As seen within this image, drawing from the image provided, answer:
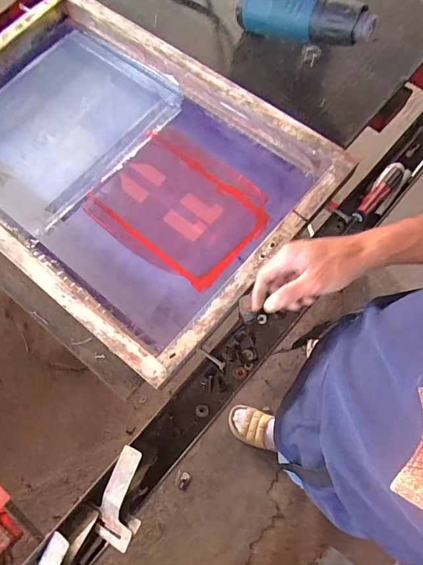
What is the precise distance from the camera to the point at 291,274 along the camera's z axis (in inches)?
18.42

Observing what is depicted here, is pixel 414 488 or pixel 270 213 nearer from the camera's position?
pixel 414 488

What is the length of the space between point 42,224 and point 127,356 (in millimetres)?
273

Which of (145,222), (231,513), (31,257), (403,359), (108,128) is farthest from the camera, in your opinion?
(231,513)

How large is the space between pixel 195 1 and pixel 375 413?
79.2 centimetres

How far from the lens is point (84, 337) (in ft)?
1.828

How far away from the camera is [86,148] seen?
2.197 feet

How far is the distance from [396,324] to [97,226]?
0.447 meters

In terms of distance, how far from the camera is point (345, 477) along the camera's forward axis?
1.140ft

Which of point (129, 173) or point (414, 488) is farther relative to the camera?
point (129, 173)

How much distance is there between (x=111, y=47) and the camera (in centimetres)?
74.1

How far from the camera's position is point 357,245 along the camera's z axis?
430 mm

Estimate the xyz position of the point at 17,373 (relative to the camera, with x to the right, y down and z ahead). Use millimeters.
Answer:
(-672, 316, 1261)

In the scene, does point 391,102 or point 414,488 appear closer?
point 414,488

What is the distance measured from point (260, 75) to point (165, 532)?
4.055 feet

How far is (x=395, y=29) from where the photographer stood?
0.813 metres

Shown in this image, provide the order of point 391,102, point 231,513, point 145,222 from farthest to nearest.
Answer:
point 231,513 → point 391,102 → point 145,222

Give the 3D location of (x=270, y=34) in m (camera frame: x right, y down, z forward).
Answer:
(0.101, -0.434, 0.764)

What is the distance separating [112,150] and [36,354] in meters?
0.923

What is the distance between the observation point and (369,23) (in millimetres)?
687

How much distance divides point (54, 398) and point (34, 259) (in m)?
0.905

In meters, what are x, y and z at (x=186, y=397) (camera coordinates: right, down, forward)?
(-0.036, 0.164, 0.524)

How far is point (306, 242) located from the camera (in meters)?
0.451
